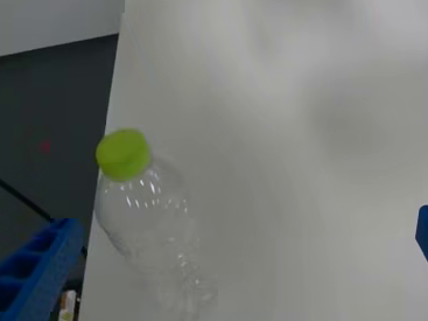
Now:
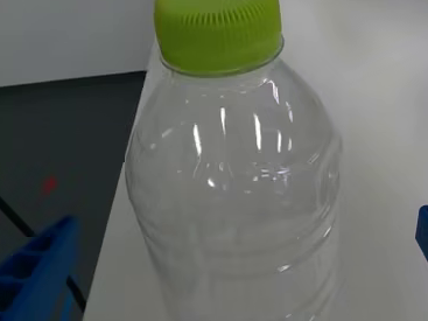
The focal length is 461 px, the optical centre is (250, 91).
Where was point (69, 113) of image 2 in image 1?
[52, 80]
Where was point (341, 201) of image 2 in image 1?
[241, 178]
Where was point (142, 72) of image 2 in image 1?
[115, 35]
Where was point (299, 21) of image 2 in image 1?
[228, 26]
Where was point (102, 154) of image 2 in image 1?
[87, 116]
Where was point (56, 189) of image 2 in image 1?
[50, 151]
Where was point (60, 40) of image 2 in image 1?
[34, 11]
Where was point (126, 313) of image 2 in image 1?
[110, 259]
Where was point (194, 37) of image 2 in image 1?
[111, 169]
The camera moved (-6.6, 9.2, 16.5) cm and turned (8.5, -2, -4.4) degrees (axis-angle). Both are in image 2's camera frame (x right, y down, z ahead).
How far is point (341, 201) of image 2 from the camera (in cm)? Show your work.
Match in image 1: (241, 178)
Lens distortion: small
With the camera's turn undone = (241, 178) rotated by (-8.5, 2, 4.4) degrees = (247, 251)
Shift in x = 247 - 341 = -94 px
Pixels from centre = 247 - 250 = -3 px
Depth = (focal length · move right - pixels from centre · move ahead) / shift = (461 · (-6.6) - (-3) · 16.5) / (-94) = (-3042.6 - (-49.5)) / (-94) = -2993.1 / (-94) = 31.8 cm
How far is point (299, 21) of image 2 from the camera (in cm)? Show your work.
Match in image 1: (228, 26)
Lens distortion: small
With the camera's turn undone = (228, 26) rotated by (-8.5, 2, 4.4) degrees = (247, 94)
Shift in y = 94 - 21 = 73 px
Pixels from centre = 94 - 91 = 3 px
Depth = (focal length · move down - pixels from centre · move ahead) / shift = (461 · 9.2 - 3 · 16.5) / 73 = (4241.2 - 49.5) / 73 = 4191.7 / 73 = 57.4 cm
